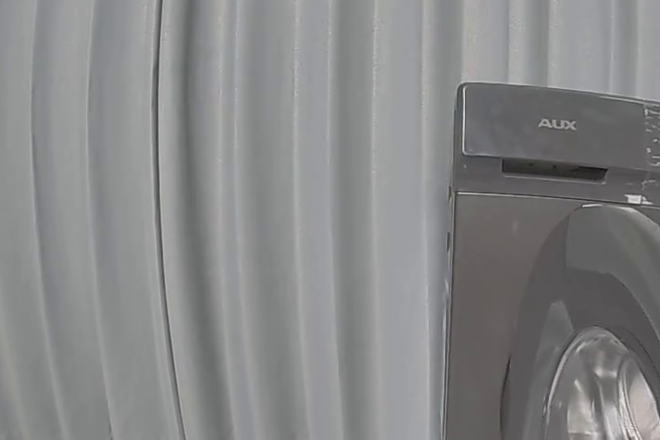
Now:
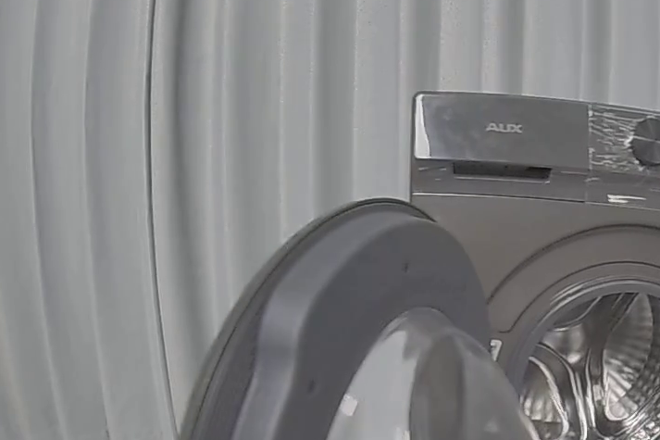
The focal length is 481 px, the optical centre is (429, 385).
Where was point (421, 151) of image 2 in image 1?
[468, 147]
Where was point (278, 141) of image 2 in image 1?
[293, 137]
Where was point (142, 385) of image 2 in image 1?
[148, 393]
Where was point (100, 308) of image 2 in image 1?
[104, 313]
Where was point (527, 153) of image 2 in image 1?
[580, 152]
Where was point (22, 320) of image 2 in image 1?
[22, 325]
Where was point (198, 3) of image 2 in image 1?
out of view
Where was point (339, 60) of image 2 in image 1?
[358, 54]
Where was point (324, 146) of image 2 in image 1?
[342, 143]
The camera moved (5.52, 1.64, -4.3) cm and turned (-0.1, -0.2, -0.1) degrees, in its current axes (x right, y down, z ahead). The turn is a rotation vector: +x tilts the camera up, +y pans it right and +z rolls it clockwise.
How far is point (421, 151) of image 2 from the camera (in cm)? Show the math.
Same point in image 1: (468, 147)
Lens distortion: too large to triangulate
Estimated depth: about 53.5 cm
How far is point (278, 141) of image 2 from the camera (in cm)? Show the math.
Same point in image 1: (293, 137)
Lens distortion: too large to triangulate
Estimated depth: about 103.4 cm
